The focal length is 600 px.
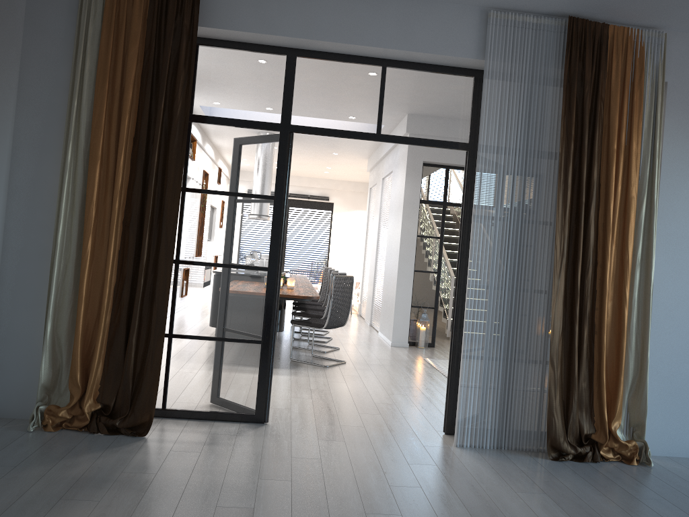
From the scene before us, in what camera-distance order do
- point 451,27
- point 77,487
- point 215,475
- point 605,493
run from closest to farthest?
point 77,487, point 215,475, point 605,493, point 451,27

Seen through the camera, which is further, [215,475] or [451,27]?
[451,27]

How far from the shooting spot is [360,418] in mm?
4612

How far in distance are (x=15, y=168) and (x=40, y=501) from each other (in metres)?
2.19

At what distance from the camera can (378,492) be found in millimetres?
3187

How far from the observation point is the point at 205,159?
424 centimetres

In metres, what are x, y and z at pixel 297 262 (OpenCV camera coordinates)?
(-1.35, 0.55, 17.02)

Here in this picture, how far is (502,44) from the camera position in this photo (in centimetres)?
420

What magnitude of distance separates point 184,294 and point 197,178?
2.71ft

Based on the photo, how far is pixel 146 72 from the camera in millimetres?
3925

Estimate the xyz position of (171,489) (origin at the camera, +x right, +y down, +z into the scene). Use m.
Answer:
(-0.87, 1.24, 3.00)

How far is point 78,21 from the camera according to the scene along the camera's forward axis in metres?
3.93

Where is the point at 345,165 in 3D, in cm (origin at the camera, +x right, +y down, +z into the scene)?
(2, -182, 1410)

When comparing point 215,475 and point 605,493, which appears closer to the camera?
point 215,475

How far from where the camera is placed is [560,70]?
13.8 feet

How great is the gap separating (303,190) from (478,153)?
1287 centimetres

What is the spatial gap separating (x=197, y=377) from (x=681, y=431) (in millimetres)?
3501

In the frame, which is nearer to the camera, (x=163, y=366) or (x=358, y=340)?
(x=163, y=366)

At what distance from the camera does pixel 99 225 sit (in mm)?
3889

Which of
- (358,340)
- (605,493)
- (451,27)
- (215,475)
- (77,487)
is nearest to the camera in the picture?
(77,487)

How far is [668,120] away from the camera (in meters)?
4.33

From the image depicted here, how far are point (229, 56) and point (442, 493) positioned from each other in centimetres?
319

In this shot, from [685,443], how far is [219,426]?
3346 millimetres
